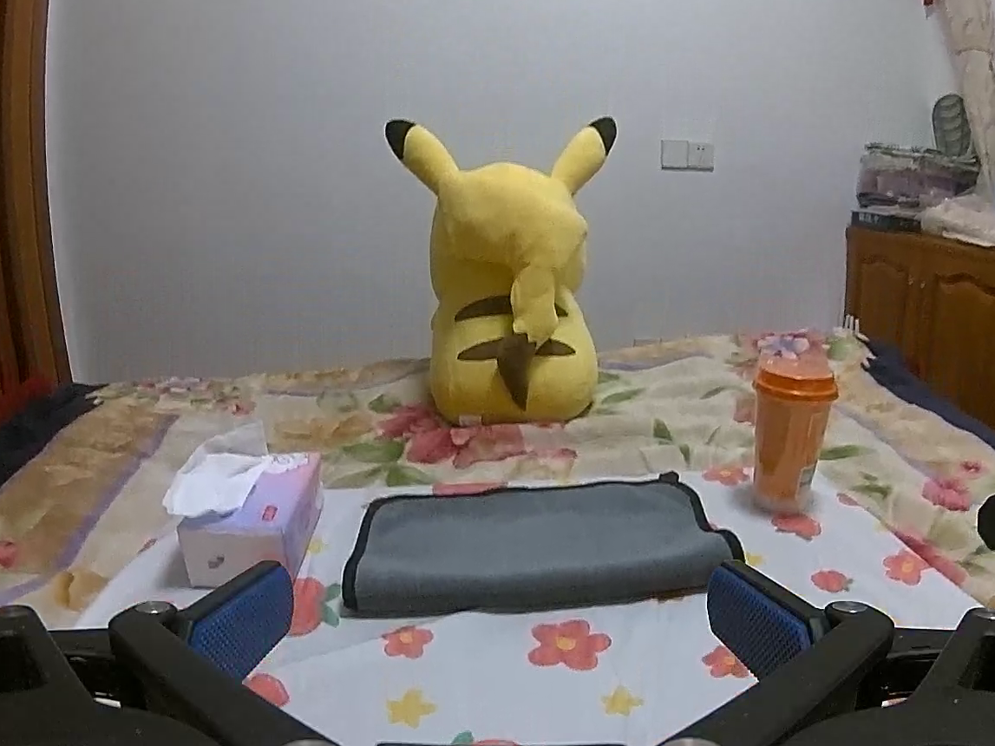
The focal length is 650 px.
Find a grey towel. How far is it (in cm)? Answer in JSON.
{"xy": [597, 543], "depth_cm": 50.1}
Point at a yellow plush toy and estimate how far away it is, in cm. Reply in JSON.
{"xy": [510, 339], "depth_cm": 79.8}
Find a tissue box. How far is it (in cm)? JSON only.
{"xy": [274, 523], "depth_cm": 45.4}
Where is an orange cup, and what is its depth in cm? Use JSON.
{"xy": [795, 390], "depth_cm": 52.5}
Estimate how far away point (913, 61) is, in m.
1.662
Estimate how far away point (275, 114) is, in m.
1.581
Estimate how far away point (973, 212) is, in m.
1.335
